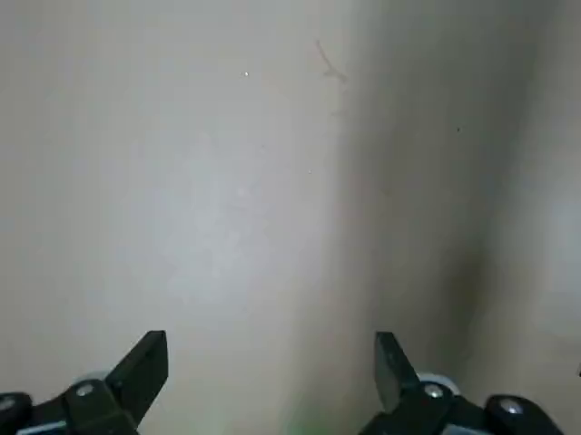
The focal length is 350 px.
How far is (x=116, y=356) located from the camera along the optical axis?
0.642 m

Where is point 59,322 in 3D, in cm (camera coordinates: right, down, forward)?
(-41.9, 18.0, 62.9)

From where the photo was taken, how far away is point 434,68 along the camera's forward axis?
1.702 ft

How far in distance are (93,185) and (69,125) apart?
98 millimetres

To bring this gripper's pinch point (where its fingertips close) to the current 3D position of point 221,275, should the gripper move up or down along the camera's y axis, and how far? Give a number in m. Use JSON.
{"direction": "down", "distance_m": 0.041}

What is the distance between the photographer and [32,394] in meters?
0.665

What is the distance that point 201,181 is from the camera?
566mm

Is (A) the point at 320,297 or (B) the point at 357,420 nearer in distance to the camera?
(A) the point at 320,297

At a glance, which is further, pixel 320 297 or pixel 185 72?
pixel 320 297

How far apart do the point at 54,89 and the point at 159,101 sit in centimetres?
16.4

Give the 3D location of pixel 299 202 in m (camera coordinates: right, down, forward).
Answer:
(0.011, -0.032, 0.569)

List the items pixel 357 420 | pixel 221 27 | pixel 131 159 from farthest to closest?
pixel 357 420 > pixel 131 159 > pixel 221 27

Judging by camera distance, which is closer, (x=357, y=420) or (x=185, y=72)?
(x=185, y=72)

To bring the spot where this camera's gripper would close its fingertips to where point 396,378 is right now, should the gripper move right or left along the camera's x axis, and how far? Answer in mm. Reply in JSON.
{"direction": "right", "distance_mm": 40}

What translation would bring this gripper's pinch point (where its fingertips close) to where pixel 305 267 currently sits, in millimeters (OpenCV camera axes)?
(31, 26, 438)

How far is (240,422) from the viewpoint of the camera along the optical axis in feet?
2.194

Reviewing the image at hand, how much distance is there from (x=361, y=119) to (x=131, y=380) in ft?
1.644

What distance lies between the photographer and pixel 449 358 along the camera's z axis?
2.055 feet

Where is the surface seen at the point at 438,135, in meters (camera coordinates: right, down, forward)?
(0.226, -0.134, 0.540)

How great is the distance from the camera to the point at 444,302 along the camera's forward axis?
23.72 inches

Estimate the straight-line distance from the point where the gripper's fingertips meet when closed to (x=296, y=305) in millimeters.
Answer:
464

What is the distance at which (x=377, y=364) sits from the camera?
0.460ft

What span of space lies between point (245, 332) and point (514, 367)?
48.7 cm

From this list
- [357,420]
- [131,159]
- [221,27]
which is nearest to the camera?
[221,27]

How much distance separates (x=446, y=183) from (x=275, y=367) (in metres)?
0.434

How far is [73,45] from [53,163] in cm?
18.5

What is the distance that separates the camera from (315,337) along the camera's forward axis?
62.3 cm
